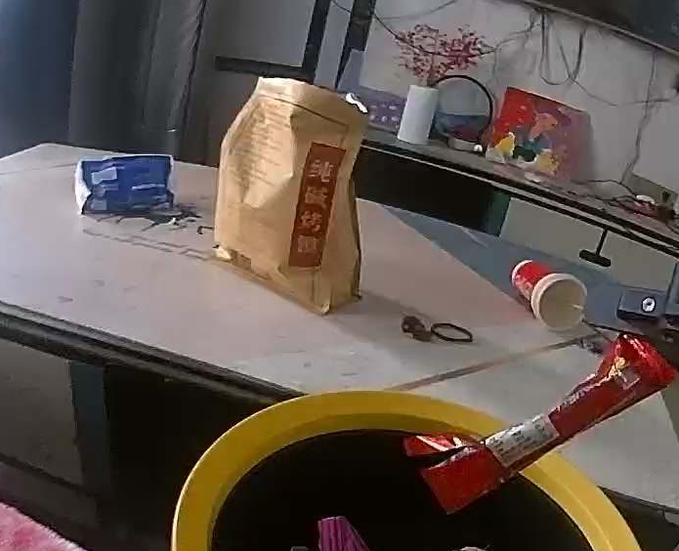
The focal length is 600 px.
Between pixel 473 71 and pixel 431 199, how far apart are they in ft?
1.919

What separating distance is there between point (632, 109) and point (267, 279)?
176.8 centimetres

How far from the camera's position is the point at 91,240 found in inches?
31.54

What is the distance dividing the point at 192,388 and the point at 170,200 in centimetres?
47.3

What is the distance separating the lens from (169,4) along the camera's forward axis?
1933mm

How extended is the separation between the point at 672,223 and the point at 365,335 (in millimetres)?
1645

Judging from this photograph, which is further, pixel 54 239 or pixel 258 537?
pixel 54 239

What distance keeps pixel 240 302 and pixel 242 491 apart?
37.9cm

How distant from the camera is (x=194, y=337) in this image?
0.608 metres

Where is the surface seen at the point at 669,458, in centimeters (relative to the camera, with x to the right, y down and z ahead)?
(35.9, 18.3, 55.8)

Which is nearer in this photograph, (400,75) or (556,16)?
(556,16)

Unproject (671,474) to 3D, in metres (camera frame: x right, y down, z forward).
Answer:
(0.347, 0.192, 0.531)

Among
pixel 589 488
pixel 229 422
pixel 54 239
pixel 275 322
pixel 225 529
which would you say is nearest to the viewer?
pixel 225 529

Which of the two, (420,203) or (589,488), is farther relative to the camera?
(420,203)

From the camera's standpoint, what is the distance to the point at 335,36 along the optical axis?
2193mm

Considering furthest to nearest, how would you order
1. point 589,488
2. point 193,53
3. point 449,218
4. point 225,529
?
point 193,53, point 449,218, point 589,488, point 225,529

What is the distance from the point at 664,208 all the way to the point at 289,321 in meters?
1.791

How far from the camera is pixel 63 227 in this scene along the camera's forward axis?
2.762 feet

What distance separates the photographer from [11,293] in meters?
0.640

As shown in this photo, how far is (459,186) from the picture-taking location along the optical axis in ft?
5.982

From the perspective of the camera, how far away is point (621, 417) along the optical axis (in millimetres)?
614

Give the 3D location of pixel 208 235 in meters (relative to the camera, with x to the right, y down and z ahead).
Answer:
(-0.192, -0.063, 0.876)

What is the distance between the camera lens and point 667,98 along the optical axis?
188.1 cm
